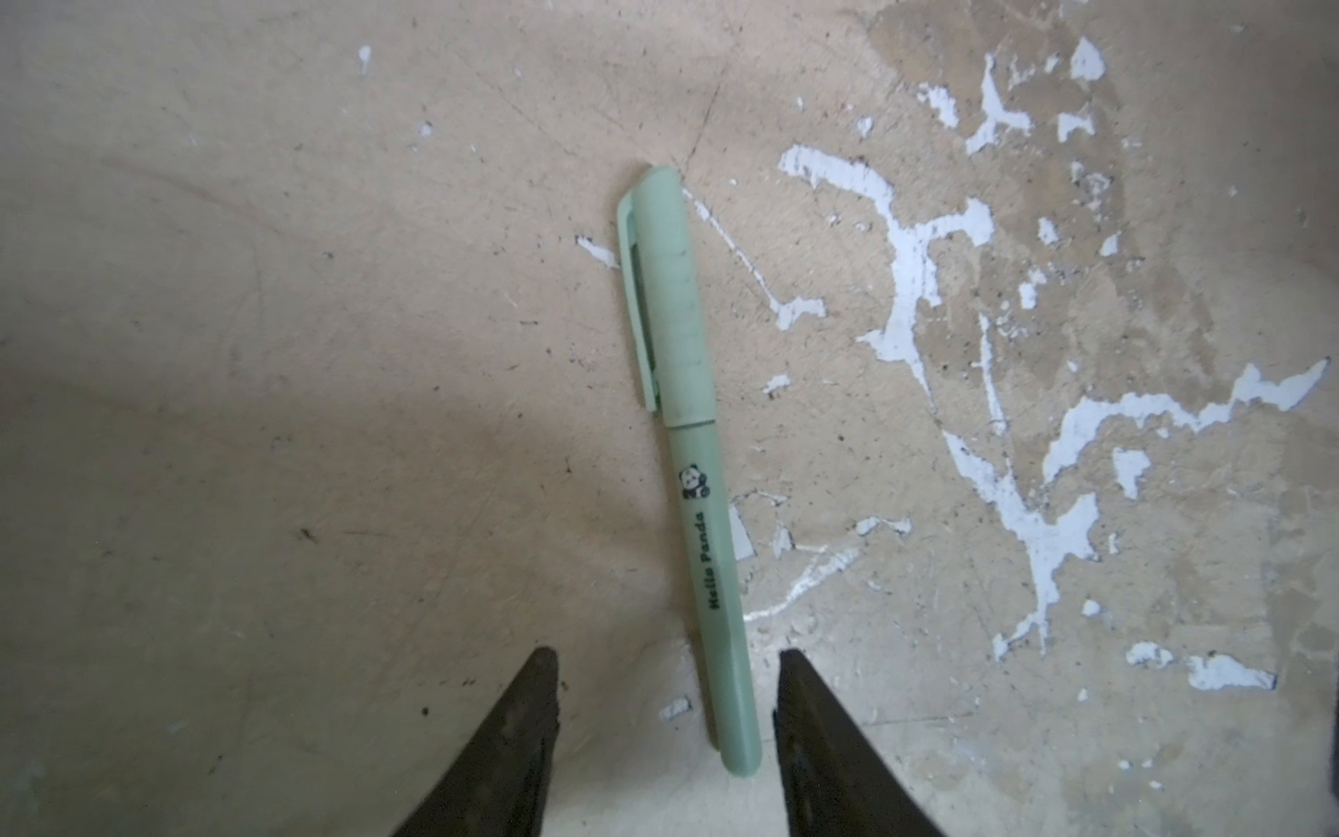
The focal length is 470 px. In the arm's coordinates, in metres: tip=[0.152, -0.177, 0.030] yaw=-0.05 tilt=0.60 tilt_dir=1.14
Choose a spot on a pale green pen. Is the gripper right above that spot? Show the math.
Pale green pen: pixel (695, 465)
Where the gripper would land: (645, 639)
Error right in the picture ≈ 0.009 m
Error up in the picture ≈ 0.040 m
Picture right, in the arm's axes = (cos(yaw), sin(yaw)) = (cos(-0.05), sin(-0.05)) = (0.999, -0.050)
Picture up, in the arm's axes = (-sin(yaw), cos(yaw)) = (0.050, 0.999)
Move = error right · picture right + error up · picture up = 0.009 · (0.999, -0.050) + 0.040 · (0.050, 0.999) = (0.011, 0.040) m
New position = tip + move = (0.152, -0.177) + (0.011, 0.040) = (0.163, -0.137) m
Distance to move = √(0.011² + 0.040²) = 0.041 m
Lined up (within 0.02 m)? 0.041 ≥ 0.02, so no
